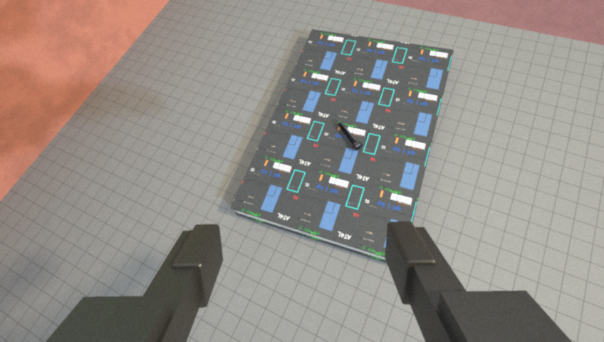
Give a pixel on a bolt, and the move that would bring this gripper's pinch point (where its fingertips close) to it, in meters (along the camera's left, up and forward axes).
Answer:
(350, 137), offset (-0.042, 0.055, 0.182)

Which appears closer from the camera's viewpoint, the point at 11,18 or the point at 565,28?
the point at 11,18

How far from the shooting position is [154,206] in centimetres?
33.2

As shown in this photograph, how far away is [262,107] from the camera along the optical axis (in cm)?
36.5

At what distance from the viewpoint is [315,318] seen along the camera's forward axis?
0.879ft

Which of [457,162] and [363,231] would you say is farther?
[457,162]

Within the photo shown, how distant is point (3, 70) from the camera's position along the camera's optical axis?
1.063 feet

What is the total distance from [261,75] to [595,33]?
54.83 inches

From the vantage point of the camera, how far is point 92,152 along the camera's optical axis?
371 mm

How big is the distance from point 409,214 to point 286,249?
104mm

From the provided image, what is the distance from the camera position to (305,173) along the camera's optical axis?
0.304m

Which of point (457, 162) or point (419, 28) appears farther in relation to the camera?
point (419, 28)

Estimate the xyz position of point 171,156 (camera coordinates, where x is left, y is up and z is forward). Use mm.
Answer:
(133, 15, 354)

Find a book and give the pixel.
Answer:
(322, 160)

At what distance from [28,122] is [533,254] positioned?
481mm

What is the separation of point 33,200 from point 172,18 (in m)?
0.267

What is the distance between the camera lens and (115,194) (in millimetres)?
344

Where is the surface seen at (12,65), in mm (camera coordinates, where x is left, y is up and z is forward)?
(273, 100, 329)

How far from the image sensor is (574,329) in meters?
0.241
